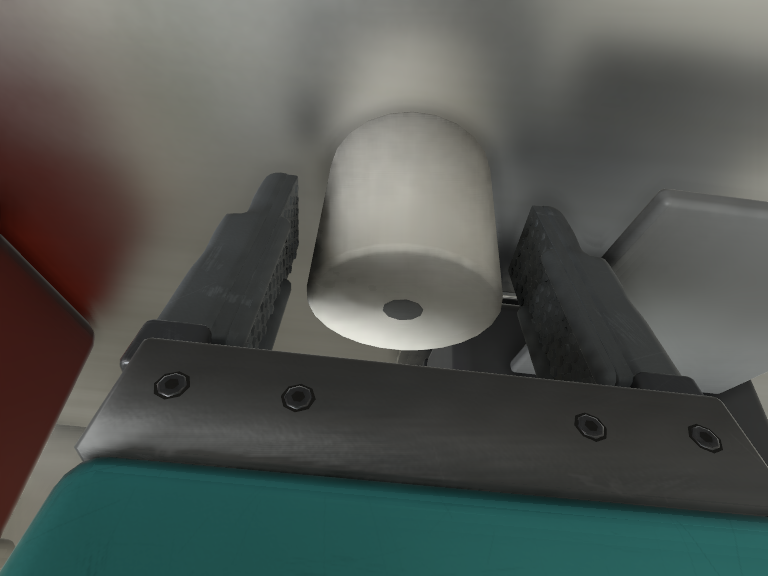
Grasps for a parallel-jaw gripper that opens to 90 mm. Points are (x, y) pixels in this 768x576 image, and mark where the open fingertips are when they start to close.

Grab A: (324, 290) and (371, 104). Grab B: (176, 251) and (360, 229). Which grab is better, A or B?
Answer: A

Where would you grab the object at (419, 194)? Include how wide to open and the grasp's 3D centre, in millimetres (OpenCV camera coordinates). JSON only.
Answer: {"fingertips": [[289, 228], [527, 239]], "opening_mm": 82, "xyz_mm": [8, -19, 148]}

